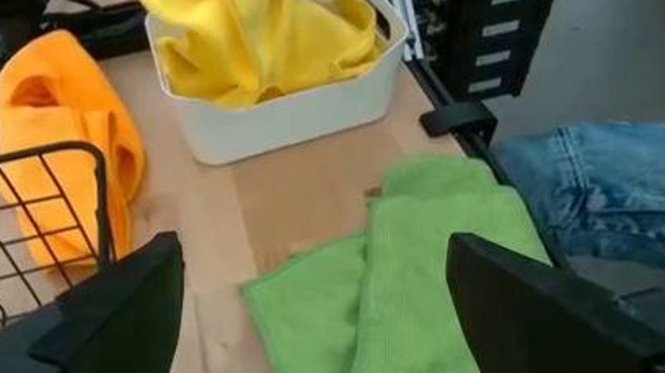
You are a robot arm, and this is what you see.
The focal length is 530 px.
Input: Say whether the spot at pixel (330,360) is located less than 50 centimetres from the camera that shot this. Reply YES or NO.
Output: YES
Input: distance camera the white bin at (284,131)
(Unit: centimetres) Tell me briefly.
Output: About 43.1 centimetres from the camera.
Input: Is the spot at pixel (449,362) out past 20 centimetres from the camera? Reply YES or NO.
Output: YES
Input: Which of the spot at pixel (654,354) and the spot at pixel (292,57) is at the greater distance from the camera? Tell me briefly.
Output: The spot at pixel (292,57), it's more distant.
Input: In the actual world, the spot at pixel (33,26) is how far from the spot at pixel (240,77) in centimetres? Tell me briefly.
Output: About 27.8 centimetres.
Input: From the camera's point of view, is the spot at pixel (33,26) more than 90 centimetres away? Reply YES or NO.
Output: NO
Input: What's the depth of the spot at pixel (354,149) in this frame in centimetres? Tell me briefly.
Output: About 44.6 centimetres from the camera.
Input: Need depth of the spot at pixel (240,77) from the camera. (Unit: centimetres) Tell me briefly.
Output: Roughly 37.0 centimetres from the viewpoint.
